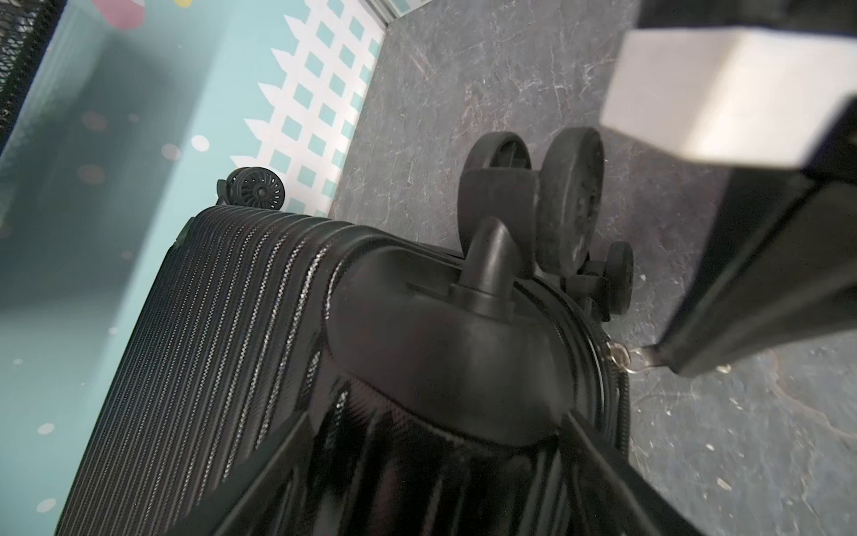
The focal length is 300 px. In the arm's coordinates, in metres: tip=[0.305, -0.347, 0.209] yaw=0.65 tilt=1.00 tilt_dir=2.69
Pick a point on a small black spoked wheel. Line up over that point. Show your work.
Small black spoked wheel: at (572, 168)
Spot straight below the gripper: (430, 431)
Offset right in the picture ≈ 0.055 m
Offset up in the picture ≈ 0.067 m
Picture right, in the arm's axes = (cos(yaw), sin(yaw)) = (cos(0.65), sin(0.65)) = (0.796, 0.605)
Picture up, in the arm's axes = (-sin(yaw), cos(yaw)) = (-0.605, 0.796)
Move = offset right × picture right + offset up × picture up = 0.055 × (0.796, 0.605) + 0.067 × (-0.605, 0.796) = (0.003, 0.087) m
Target = tip + move = (0.305, -0.347) + (0.003, 0.087) = (0.308, -0.260) m
Distance to move = √(0.003² + 0.087²) = 0.087 m
Already lined up (within 0.02 m)? 0.087 ≥ 0.02, so no
